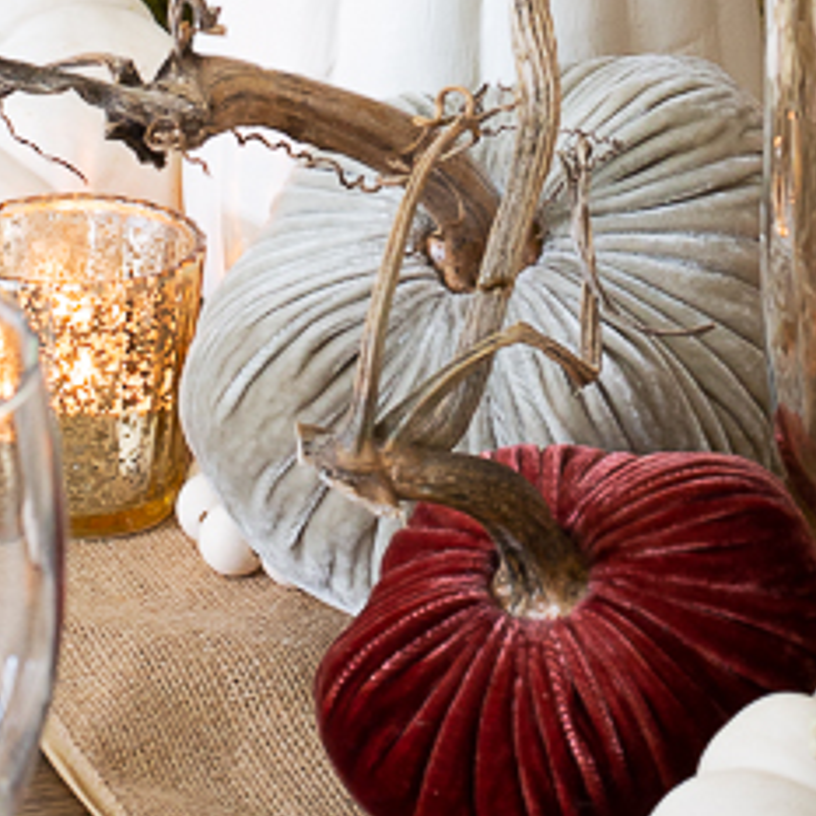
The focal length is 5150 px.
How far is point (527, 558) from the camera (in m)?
1.056
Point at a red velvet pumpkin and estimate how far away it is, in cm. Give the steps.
Position in the image: (569, 649)
Opposite edges: (348, 786), (793, 506)
Apparent span = sqrt((793 - 348)^2 + (786 - 506)^2) = 526 px
Real span ≈ 10.8 cm
Depth = focal length * real span / apparent span = 5150 * 10.8 / 526 = 105.7 cm
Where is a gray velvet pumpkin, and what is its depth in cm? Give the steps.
Position in the image: (527, 397)
Opposite edges: (197, 453), (758, 201)
Apparent span = sqrt((758 - 197)^2 + (453 - 201)^2) = 615 px
Real span ≈ 13.6 cm
Depth = focal length * real span / apparent span = 5150 * 13.6 / 615 = 113.9 cm
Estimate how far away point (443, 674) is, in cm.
106.0
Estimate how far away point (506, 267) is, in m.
1.107
